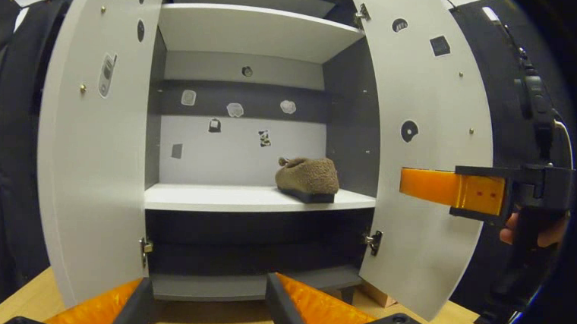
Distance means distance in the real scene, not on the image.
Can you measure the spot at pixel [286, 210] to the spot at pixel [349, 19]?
About 63.9 cm, straight-line.

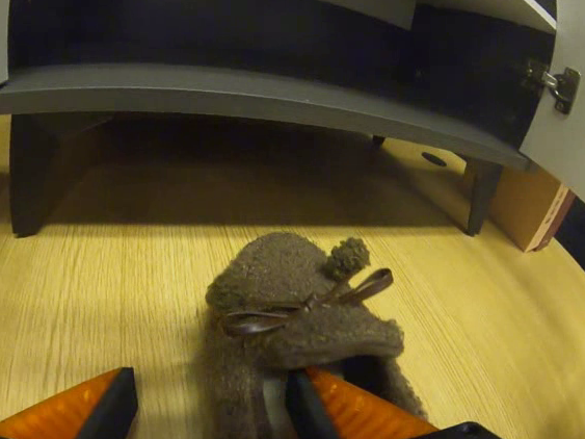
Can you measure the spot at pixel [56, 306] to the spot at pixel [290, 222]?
About 21.9 cm, straight-line.

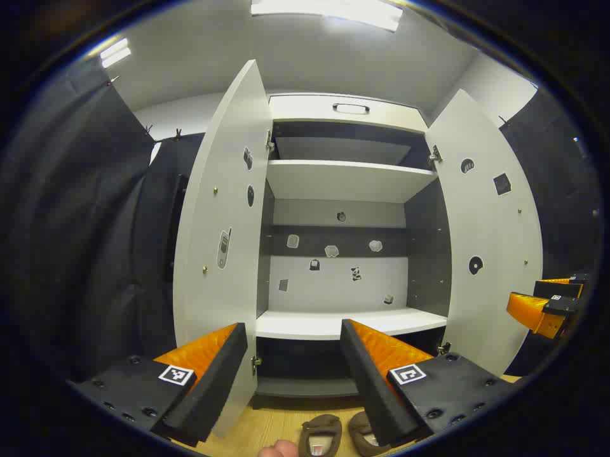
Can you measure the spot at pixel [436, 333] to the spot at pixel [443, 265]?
About 23.4 cm, straight-line.

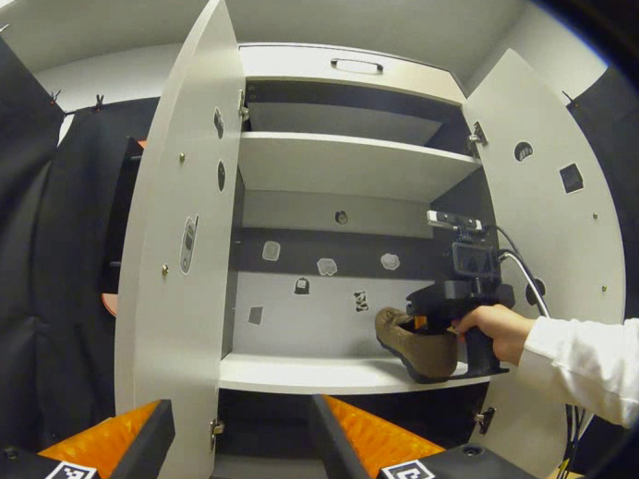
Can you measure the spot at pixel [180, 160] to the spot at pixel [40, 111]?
About 112.8 cm, straight-line.

